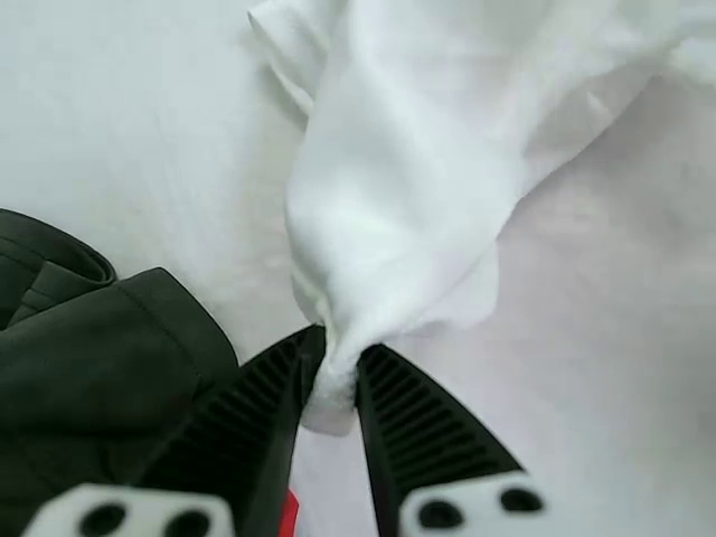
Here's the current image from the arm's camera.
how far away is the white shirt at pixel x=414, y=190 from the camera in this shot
143 millimeters
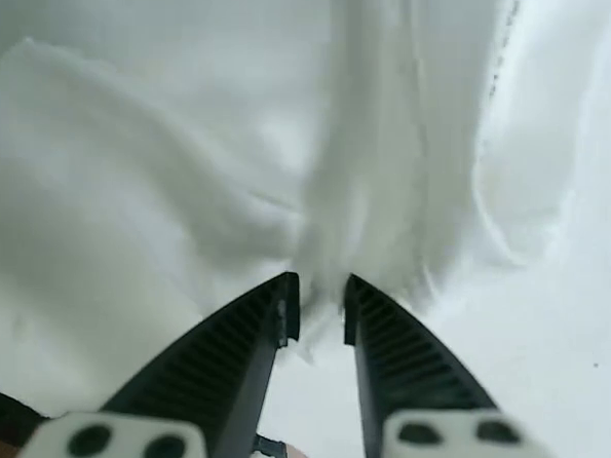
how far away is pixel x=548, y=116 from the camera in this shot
112 millimeters
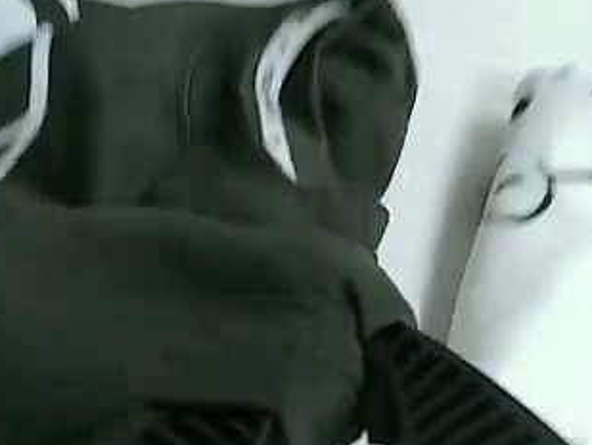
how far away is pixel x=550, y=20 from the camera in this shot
343 millimeters
